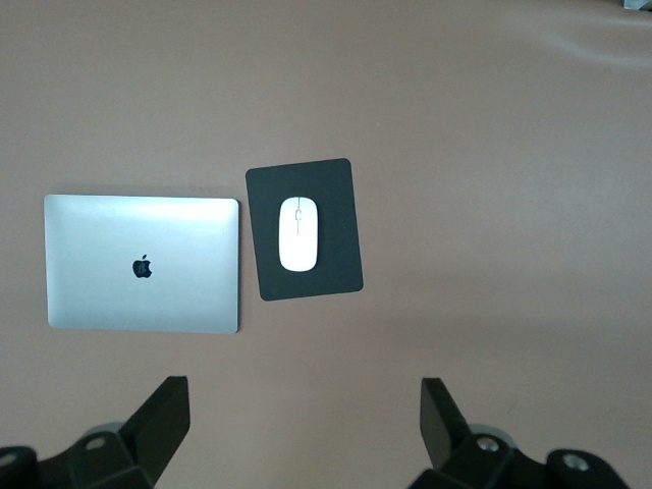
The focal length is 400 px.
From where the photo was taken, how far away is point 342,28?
595mm

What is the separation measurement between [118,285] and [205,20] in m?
0.430

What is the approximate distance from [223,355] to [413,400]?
31.7 cm

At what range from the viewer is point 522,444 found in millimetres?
647

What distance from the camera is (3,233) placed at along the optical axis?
2.037 ft

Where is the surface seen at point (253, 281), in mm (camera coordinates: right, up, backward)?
(-121, -52, -627)

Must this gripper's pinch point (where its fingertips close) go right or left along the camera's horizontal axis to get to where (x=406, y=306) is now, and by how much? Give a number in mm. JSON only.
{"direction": "right", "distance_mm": 134}

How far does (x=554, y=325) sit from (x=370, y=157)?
0.400 metres

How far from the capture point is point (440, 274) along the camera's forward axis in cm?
62.5

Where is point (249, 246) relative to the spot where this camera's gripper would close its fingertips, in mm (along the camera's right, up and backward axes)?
(-116, 67, -458)

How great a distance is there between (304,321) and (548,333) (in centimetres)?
39.4

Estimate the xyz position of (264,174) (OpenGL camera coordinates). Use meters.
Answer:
(-0.101, 0.115, -0.613)

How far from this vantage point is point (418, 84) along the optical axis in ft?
1.974

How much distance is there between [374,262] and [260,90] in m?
0.319

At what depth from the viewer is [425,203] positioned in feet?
2.023

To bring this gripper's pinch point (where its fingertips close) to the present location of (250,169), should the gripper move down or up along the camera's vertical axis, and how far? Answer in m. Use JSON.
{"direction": "up", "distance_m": 0.185}

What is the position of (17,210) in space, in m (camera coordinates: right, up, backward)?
(-0.492, 0.061, -0.618)

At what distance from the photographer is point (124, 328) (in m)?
0.626

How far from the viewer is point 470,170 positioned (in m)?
0.612

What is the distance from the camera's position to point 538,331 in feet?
2.074

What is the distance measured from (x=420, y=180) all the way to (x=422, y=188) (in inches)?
0.51

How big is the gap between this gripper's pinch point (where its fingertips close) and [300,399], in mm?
513
